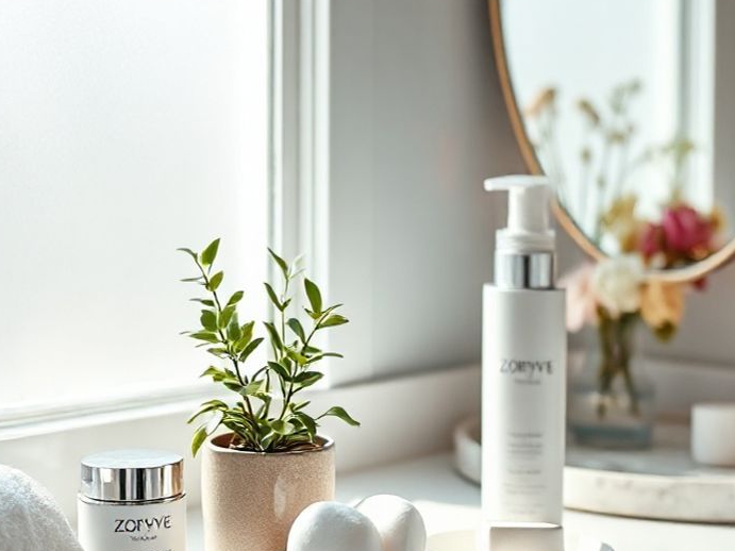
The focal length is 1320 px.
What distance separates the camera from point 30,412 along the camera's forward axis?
1.07 metres

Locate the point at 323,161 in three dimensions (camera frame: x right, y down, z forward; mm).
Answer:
(-42, -109, 1268)

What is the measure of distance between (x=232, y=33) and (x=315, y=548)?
1.95ft

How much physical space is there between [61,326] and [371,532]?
41 centimetres

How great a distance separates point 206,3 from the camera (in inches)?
47.7

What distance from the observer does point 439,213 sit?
4.61 feet

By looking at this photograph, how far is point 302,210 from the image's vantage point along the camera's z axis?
1.28 m

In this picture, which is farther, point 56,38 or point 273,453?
point 56,38

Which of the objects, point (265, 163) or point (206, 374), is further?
point (265, 163)

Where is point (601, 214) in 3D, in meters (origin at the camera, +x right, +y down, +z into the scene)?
(0.24, -0.06, 1.39)

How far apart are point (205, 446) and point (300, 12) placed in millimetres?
503

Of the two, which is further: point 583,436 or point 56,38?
point 583,436

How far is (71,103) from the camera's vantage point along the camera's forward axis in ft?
3.63

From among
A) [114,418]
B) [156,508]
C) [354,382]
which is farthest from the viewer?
[354,382]

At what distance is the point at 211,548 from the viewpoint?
0.94 meters

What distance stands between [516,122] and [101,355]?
54cm

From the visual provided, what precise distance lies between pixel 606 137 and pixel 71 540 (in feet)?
2.56

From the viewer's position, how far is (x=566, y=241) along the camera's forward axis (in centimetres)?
149

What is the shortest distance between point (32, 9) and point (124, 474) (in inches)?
16.8

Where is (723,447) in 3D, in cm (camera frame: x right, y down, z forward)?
(32, 16, 122)

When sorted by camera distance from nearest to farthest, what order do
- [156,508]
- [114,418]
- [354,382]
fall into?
[156,508], [114,418], [354,382]

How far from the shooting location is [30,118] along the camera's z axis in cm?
108

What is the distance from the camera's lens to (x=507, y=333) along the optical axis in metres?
0.97
